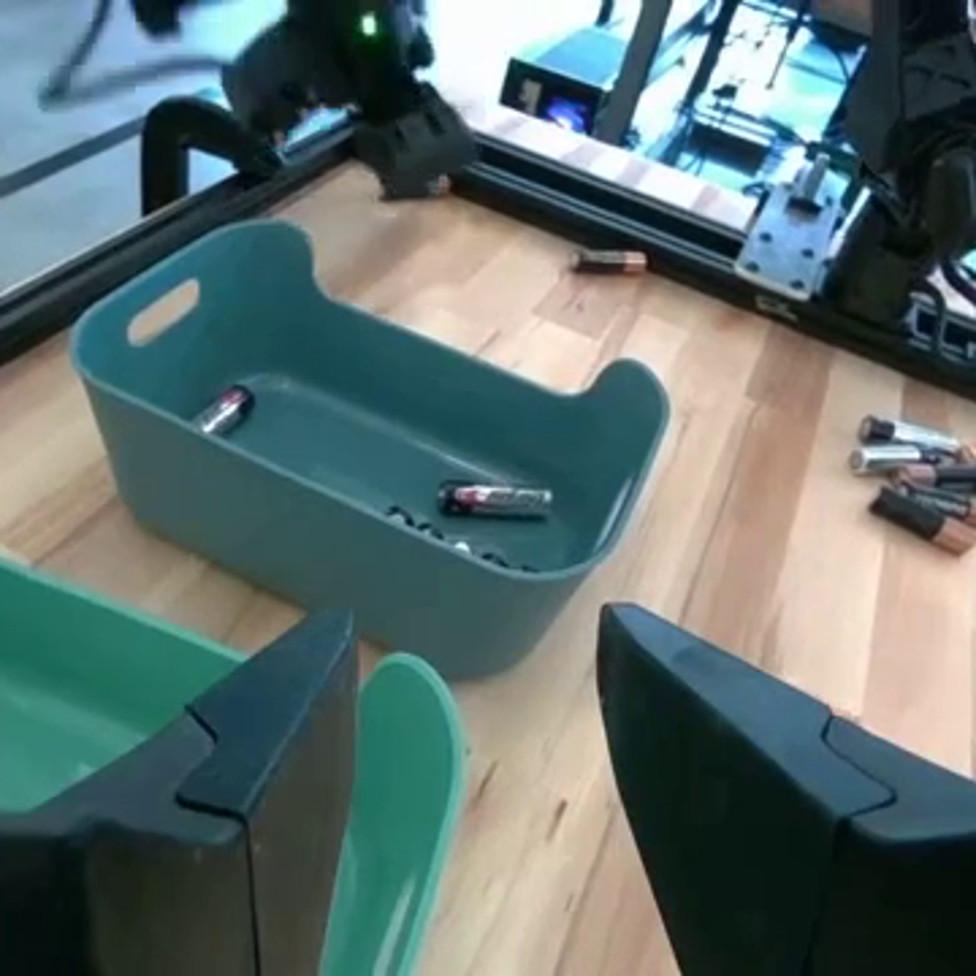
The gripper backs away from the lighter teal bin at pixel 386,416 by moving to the right.
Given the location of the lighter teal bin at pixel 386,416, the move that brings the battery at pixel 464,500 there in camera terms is 35 mm to the left, 40 mm up and 37 mm forward.
